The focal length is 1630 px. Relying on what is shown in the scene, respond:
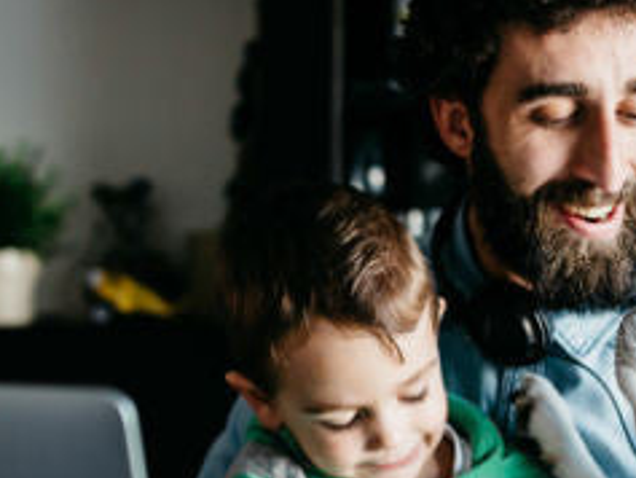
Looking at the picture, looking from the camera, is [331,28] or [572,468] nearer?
[572,468]

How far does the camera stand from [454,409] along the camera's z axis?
57.8 inches

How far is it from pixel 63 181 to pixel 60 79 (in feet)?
0.65

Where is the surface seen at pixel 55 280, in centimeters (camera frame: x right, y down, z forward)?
(-50, 8, 312)

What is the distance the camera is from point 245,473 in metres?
1.43

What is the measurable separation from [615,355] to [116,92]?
1.79 metres

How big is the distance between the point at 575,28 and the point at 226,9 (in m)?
1.52

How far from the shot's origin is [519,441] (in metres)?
1.46

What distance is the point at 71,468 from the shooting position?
31.6 inches

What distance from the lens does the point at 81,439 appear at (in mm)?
797

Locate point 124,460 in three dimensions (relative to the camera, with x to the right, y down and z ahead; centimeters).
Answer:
(-9, 11, 79)

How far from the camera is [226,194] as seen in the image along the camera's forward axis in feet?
9.43

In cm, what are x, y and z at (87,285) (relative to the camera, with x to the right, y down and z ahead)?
(-41, 8, 294)

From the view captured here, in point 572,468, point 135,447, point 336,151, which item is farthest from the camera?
point 336,151

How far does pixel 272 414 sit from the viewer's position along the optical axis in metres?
1.45

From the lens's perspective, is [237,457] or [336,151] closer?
[237,457]

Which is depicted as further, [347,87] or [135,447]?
[347,87]

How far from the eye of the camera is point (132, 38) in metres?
3.07

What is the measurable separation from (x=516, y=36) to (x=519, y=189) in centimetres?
15

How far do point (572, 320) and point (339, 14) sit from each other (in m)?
1.10

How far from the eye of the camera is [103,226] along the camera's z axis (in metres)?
3.05

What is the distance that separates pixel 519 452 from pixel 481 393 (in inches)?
4.1

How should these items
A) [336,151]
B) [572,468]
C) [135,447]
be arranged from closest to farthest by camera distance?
1. [135,447]
2. [572,468]
3. [336,151]
